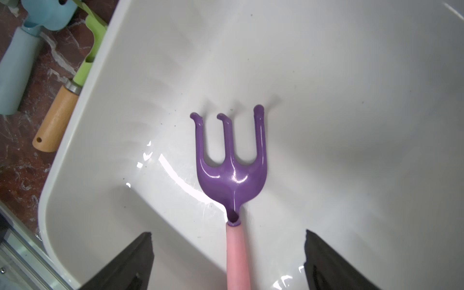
From the tips of the fingers, how far forward along the approach axis is the wooden handle at pixel <49, 136>? (Unit: cm) 10.9
My fingers vs the wooden handle at pixel <49, 136>: how far apart, left to right? (Unit: cm) Count left as positive. 20.7
Using the camera on my hand, how far up or down is the wooden handle at pixel <49, 136> from where I point? (Unit: cm) Count up as positive. 1.3
